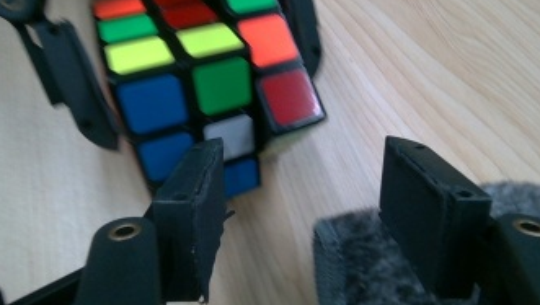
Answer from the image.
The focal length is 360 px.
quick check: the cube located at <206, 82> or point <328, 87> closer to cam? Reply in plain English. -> Comparing how far the cube located at <206, 82> and point <328, 87> are from the camera, the nearer is the cube located at <206, 82>.
